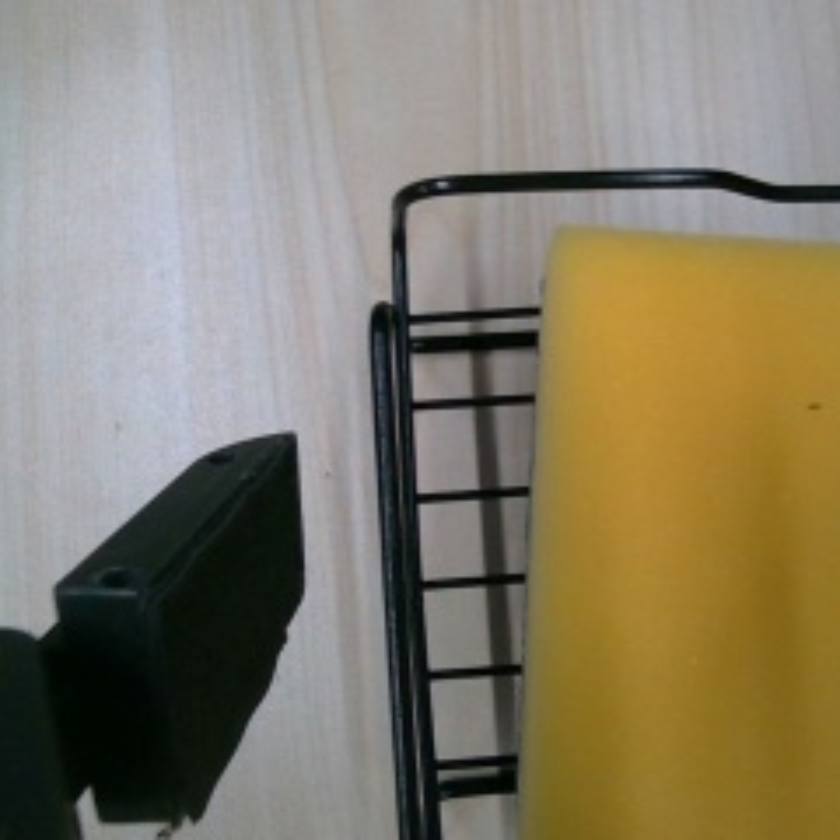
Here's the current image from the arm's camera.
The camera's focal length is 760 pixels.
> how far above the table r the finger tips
about 0.076 m
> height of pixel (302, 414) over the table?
about 0.000 m
